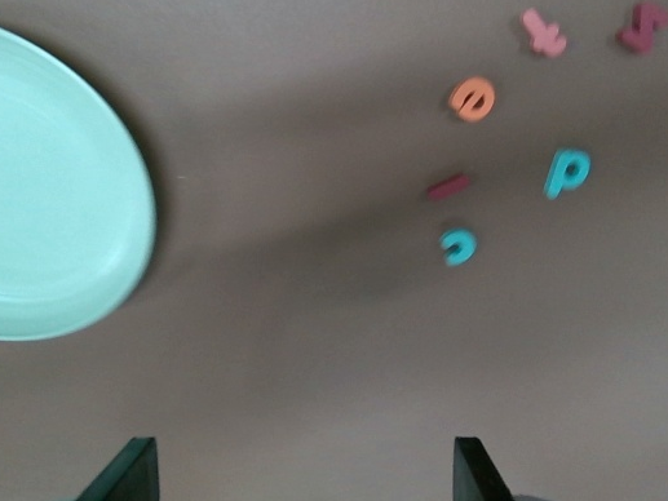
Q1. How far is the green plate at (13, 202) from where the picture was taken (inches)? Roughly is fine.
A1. Somewhere near 12 inches.

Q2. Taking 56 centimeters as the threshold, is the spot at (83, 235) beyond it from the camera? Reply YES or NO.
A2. NO

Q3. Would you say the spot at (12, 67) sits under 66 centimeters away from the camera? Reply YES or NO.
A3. YES

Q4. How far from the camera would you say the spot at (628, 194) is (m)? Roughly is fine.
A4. Approximately 0.36 meters.

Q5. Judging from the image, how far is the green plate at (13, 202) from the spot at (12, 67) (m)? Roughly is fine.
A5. Roughly 0.08 meters in a straight line.

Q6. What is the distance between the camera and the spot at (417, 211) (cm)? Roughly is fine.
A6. Roughly 35 centimeters.

